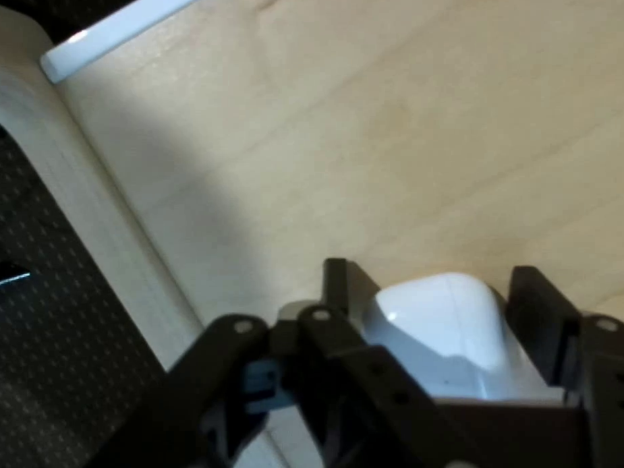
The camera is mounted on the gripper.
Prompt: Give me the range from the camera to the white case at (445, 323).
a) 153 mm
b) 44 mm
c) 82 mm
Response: a

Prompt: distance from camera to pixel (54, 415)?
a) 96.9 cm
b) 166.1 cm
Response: a

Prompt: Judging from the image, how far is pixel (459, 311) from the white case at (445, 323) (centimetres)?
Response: 0.6 cm.

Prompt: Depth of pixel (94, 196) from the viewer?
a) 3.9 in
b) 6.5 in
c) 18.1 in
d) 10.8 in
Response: b

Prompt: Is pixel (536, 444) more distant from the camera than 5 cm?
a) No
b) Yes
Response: b

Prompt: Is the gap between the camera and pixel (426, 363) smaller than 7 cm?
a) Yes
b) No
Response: b

